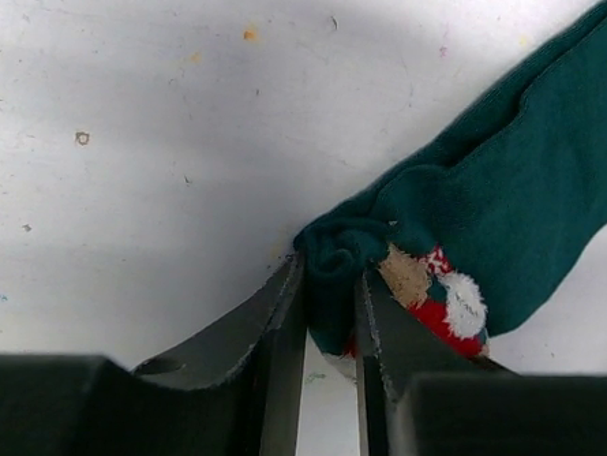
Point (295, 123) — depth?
0.14 m
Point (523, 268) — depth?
0.18 m
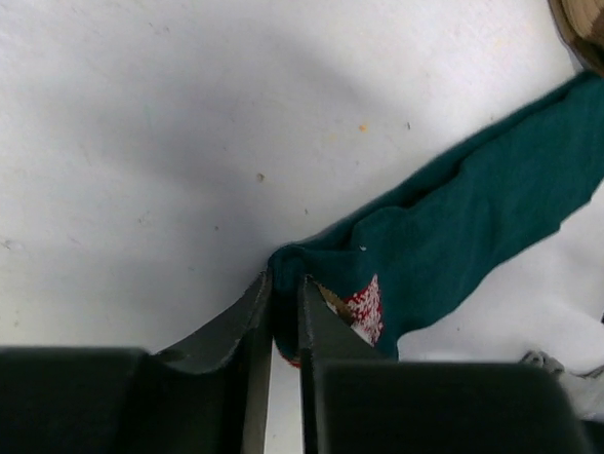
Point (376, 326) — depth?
0.18 m
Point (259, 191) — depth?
0.14 m
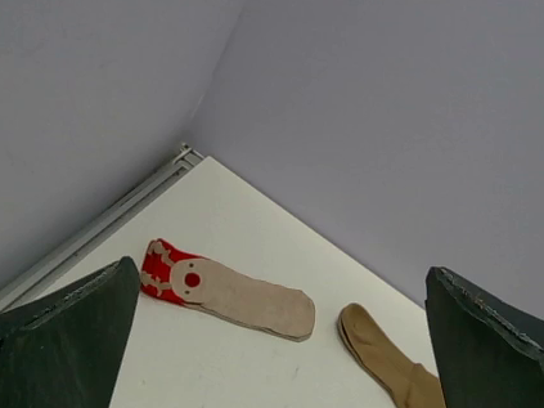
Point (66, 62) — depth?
0.43 m
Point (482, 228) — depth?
0.74 m
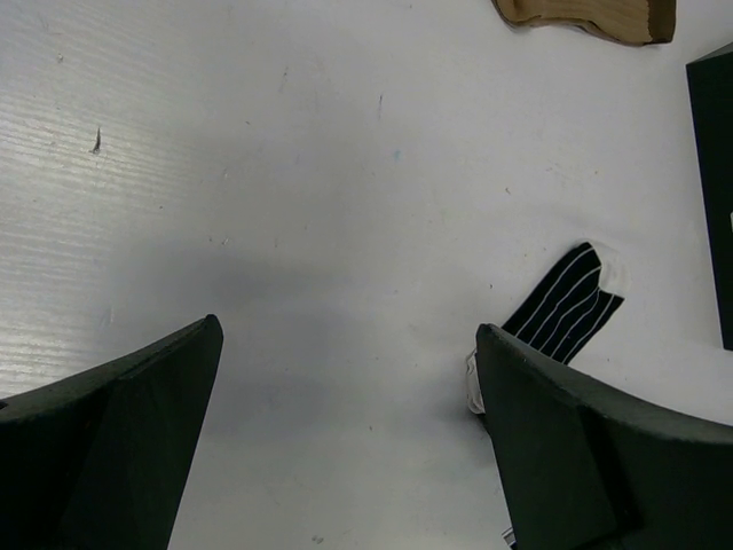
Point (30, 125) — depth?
0.21 m
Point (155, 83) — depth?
0.23 m
